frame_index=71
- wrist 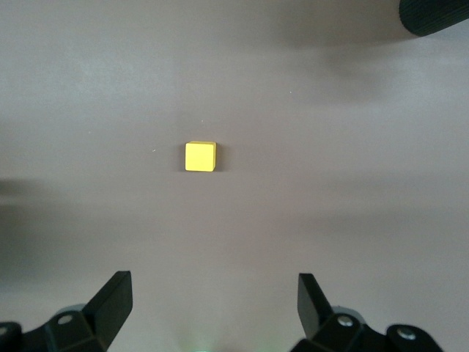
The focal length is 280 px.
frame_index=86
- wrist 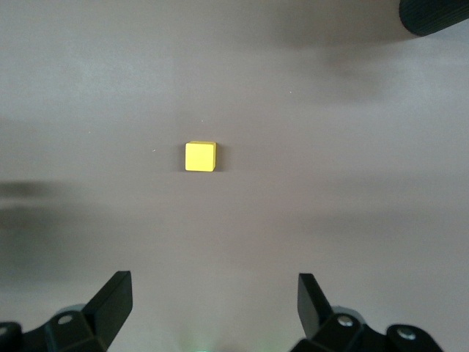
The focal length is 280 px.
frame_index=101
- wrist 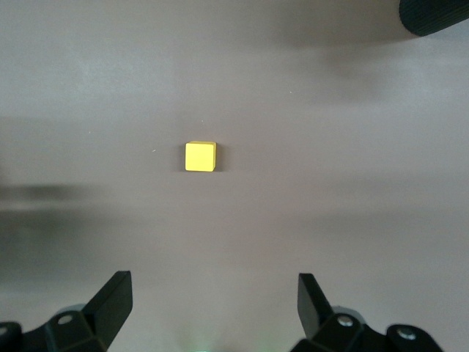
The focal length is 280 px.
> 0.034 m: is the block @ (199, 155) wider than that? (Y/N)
Y
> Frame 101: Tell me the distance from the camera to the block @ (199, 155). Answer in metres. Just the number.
0.512
